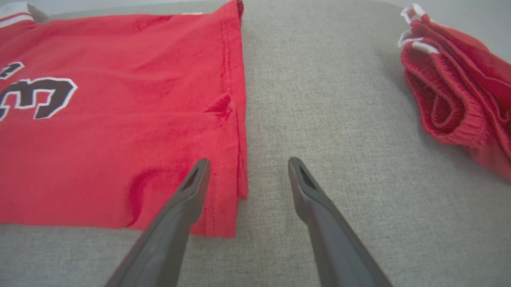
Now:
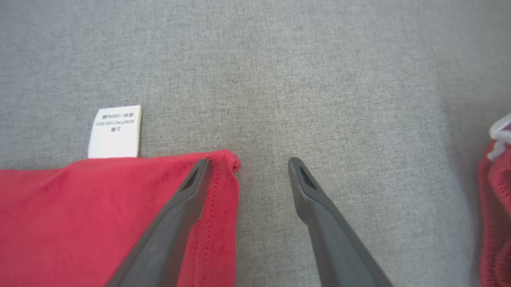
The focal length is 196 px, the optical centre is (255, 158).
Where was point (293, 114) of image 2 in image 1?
[285, 50]
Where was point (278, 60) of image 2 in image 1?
[276, 32]
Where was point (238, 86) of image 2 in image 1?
[253, 39]
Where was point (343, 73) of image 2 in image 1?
[313, 38]
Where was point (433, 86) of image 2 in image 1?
[369, 45]
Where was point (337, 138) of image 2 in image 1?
[311, 60]
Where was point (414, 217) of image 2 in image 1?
[366, 95]
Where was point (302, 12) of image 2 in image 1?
[289, 18]
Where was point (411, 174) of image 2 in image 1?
[359, 77]
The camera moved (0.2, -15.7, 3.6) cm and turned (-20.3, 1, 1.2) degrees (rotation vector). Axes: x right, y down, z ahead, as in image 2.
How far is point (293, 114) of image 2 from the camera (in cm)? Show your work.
Match in image 1: (285, 50)
Lens distortion: small
Without the rotation = (285, 50) rotated by (20.3, -1, -1.2) degrees = (287, -69)
Shift in y = -69 − 114 = -183 px
Pixels from centre = -69 − 158 = -227 px
Depth = (focal length × move down − pixels from centre × move ahead) ÷ shift = (196 × (-15.7) − (-227) × 3.6) ÷ (-183) = (-3077.2 − (-817.2)) ÷ (-183) = -2260 ÷ (-183) = 12.3 cm
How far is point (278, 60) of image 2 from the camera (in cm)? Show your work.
Match in image 1: (276, 32)
Lens distortion: small
Without the rotation = (276, 32) rotated by (20.3, -1, -1.2) degrees = (276, -103)
Shift in y = -103 − 60 = -163 px
Pixels from centre = -103 − 158 = -261 px
Depth = (focal length × move down − pixels from centre × move ahead) ÷ shift = (196 × (-15.7) − (-261) × 3.6) ÷ (-163) = (-3077.2 − (-939.6)) ÷ (-163) = -2137.6 ÷ (-163) = 13.1 cm
